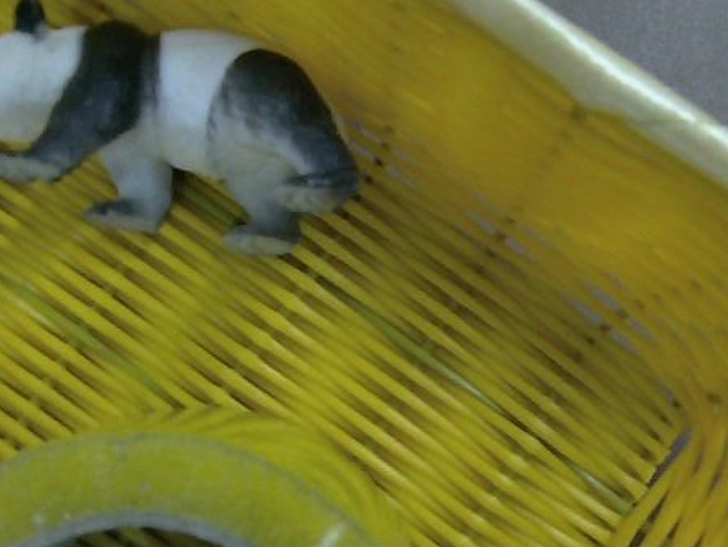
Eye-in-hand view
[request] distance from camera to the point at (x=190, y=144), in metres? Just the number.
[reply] 0.179
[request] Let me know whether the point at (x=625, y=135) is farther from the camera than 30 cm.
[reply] no
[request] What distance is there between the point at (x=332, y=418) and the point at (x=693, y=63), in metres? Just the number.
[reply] 0.139
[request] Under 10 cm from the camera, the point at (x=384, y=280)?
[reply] no
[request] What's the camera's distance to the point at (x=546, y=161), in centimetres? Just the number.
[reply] 16.3
